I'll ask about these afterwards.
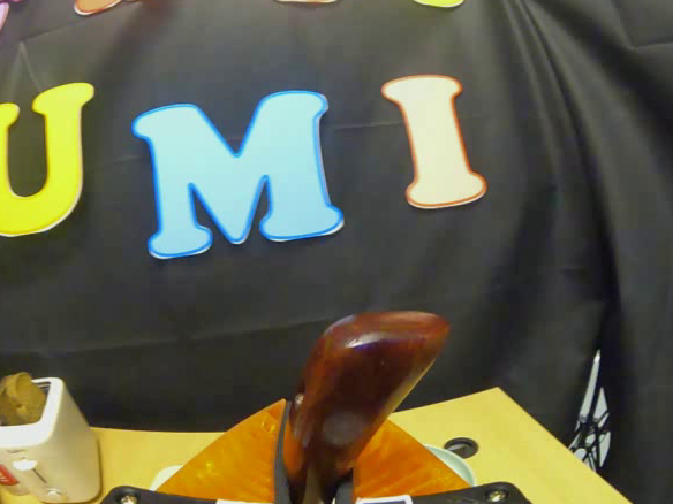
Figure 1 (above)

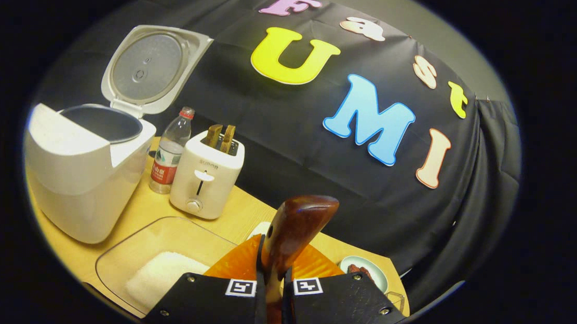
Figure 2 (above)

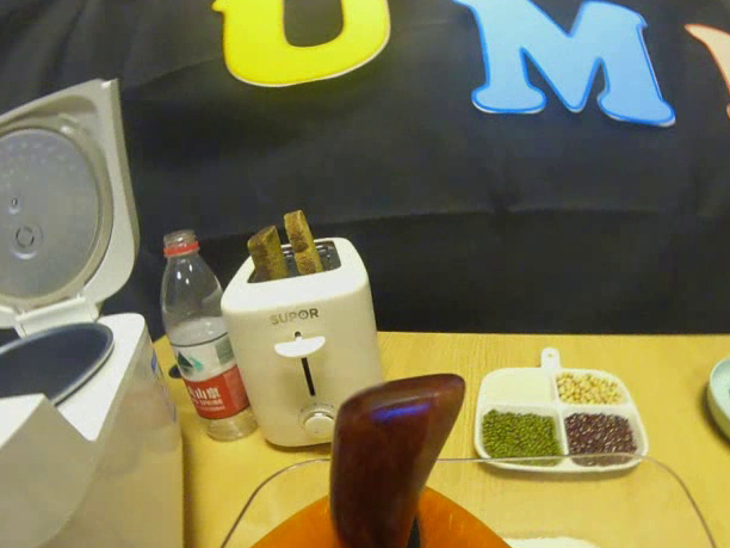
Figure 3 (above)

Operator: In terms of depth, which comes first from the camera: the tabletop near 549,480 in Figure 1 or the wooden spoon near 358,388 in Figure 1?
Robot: Between the tabletop near 549,480 in Figure 1 and the wooden spoon near 358,388 in Figure 1, the one closer to the camera is the wooden spoon.
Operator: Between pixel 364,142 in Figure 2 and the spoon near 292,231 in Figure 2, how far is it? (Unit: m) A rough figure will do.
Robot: The distance from the spoon near 292,231 in Figure 2 to pixel 364,142 in Figure 2 is 0.61 meters.
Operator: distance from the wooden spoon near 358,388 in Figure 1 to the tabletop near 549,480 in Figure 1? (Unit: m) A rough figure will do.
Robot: The distance of the wooden spoon near 358,388 in Figure 1 from the tabletop near 549,480 in Figure 1 is about 0.51 meters.
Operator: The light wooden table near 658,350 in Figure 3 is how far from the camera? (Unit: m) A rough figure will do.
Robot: From the lens, the light wooden table near 658,350 in Figure 3 is about 0.39 meters away.
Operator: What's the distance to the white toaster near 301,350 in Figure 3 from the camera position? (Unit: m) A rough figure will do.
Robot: The camera sees the white toaster near 301,350 in Figure 3 at a depth of 0.27 meters.
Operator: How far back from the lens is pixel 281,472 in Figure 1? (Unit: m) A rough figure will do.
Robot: The z-distance from the camera to pixel 281,472 in Figure 1 is 0.08 meters.
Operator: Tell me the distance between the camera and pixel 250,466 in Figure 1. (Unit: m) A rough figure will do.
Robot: Judging by eye, pixel 250,466 in Figure 1 is 0.09 meters from the camera.
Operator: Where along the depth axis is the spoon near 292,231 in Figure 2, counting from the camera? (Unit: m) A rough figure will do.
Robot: The estimated depth of the spoon near 292,231 in Figure 2 from the camera is 0.07 meters.
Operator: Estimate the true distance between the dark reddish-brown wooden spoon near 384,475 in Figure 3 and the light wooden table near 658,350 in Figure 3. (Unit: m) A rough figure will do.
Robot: As the crow flies, the dark reddish-brown wooden spoon near 384,475 in Figure 3 to the light wooden table near 658,350 in Figure 3 is 0.50 meters.
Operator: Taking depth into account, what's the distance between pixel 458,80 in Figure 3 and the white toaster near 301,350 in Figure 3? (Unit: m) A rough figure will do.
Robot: Between pixel 458,80 in Figure 3 and the white toaster near 301,350 in Figure 3, the distance is 0.49 meters.
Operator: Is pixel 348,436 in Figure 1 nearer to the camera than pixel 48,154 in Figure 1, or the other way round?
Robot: Of pixel 48,154 in Figure 1 and pixel 348,436 in Figure 1, the lower depth value goes to pixel 348,436 in Figure 1.
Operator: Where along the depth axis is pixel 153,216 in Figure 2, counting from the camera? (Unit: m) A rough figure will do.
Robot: In camera coordinates, pixel 153,216 in Figure 2 has a depth of 0.23 meters.
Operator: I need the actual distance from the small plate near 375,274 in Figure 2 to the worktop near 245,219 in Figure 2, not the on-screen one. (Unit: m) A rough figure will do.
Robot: Going straight from the small plate near 375,274 in Figure 2 to the worktop near 245,219 in Figure 2 covers 0.44 meters.
